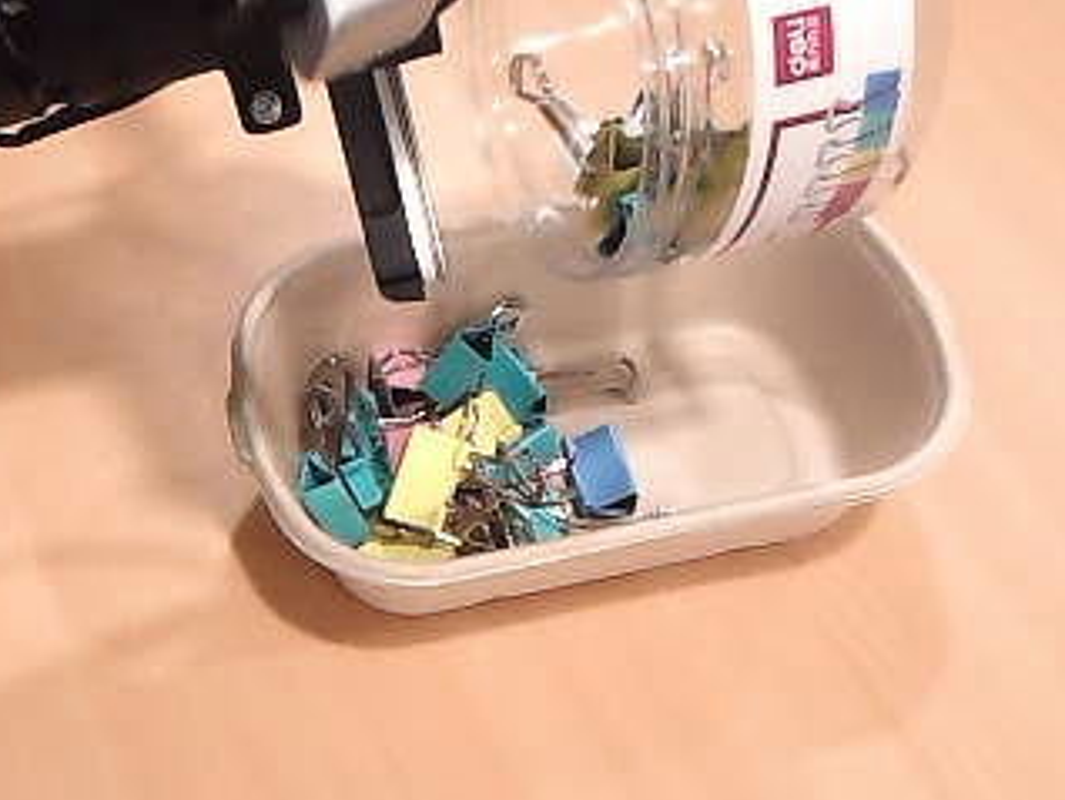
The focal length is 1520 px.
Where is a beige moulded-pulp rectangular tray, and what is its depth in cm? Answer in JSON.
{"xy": [795, 363], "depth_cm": 45.4}
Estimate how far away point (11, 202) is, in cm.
50.3
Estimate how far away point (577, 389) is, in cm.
45.6
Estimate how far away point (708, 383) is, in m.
0.46
